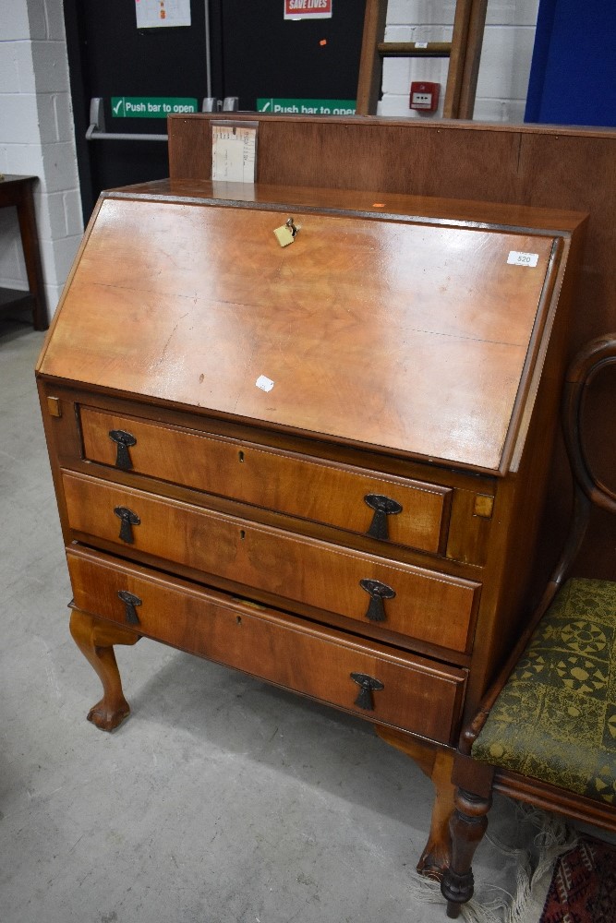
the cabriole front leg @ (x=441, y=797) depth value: 6.1 feet
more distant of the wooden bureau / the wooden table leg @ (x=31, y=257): the wooden table leg
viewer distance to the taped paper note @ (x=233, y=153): 7.1 feet
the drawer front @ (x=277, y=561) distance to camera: 6.0 feet
